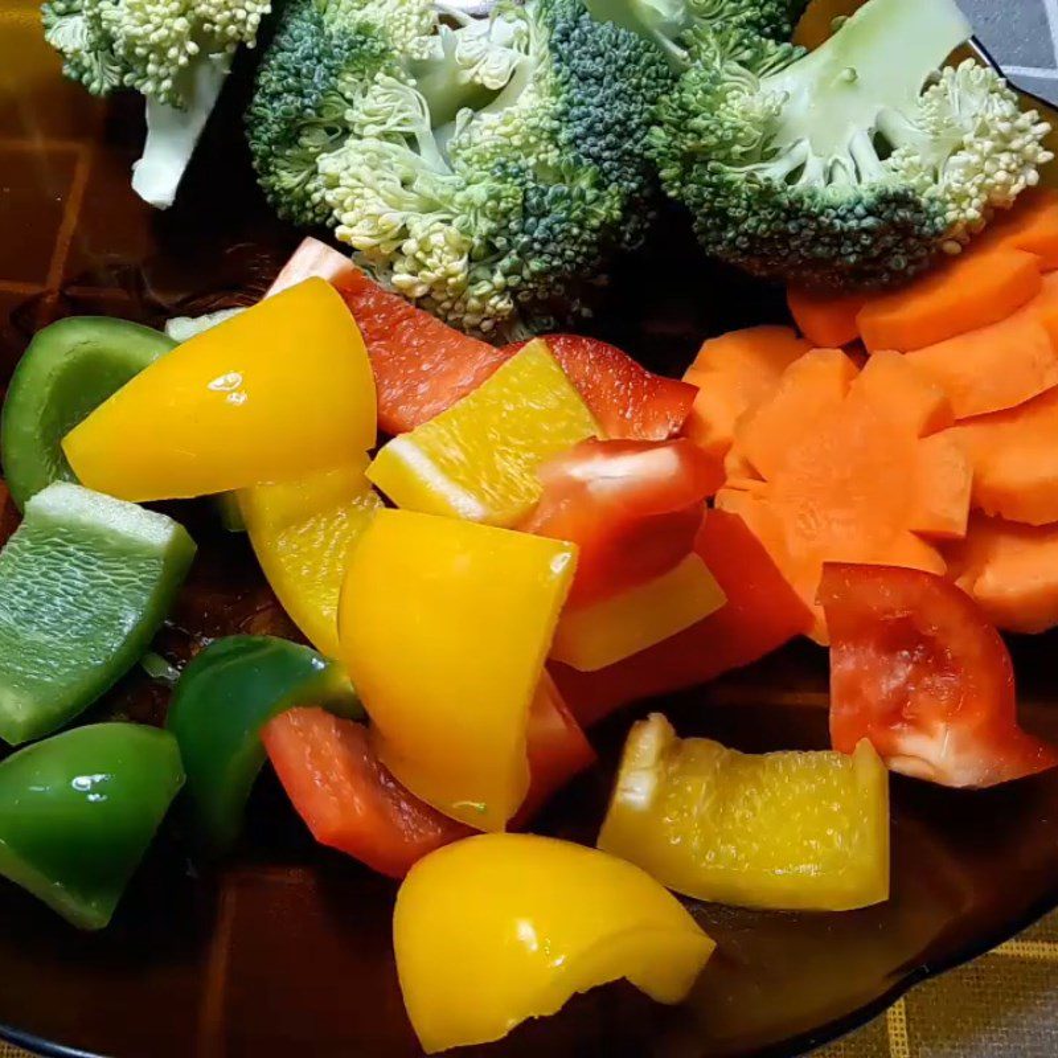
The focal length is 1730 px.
Input: Give the true size of the cut vegetable on plate at (384, 803) along its longest axis.
Output: 42mm
Input: What would you say the width of the thick yellow pepper wedge at (452, 653) is?
Output: 28mm
Input: Give me a length estimate for the thick yellow pepper wedge at (452, 653).
Output: 40mm
Input: Compute the real length of the broccoli stalk cut end at (177, 132).
Output: 27mm
Input: Estimate the cut vegetable on plate at (384, 803)'s real width, not how big it looks in the image.
Output: 22mm
Input: Checking: how far is the green bell pepper piece at (240, 718) from the thick yellow pepper wedge at (452, 653)?
Output: 34mm
Input: Measured side to side, is the sliced carrot at (849, 470) larger than 19mm? Yes or no?
Output: yes
